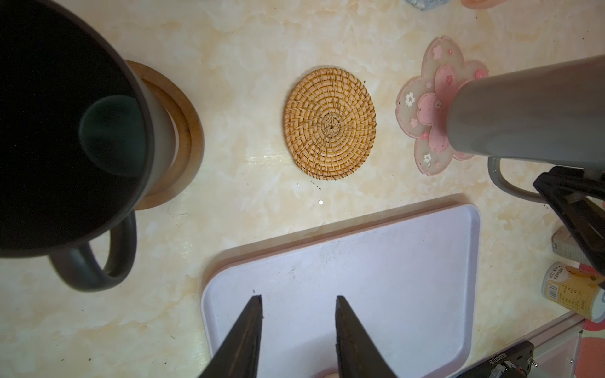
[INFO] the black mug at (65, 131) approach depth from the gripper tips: 85 mm.
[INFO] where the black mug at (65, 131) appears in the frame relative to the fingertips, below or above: Above.
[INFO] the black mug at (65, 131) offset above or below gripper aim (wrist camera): Up 54 mm.
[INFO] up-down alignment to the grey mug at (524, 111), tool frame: Up 59 mm.
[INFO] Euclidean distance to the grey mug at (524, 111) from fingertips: 237 mm.
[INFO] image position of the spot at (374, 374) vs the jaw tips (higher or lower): Lower.
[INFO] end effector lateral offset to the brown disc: Left 91 mm.
